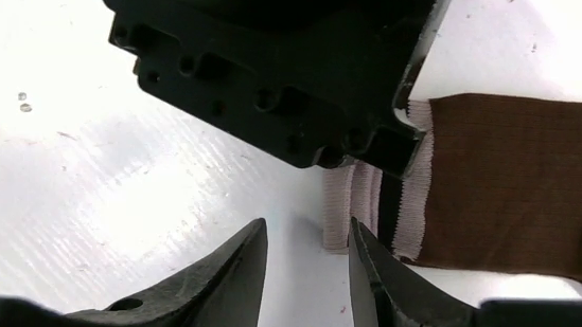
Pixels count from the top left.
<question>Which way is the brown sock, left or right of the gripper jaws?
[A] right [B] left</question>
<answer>[A] right</answer>
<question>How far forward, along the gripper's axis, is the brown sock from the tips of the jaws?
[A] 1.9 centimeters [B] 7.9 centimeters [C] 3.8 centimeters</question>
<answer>[C] 3.8 centimeters</answer>
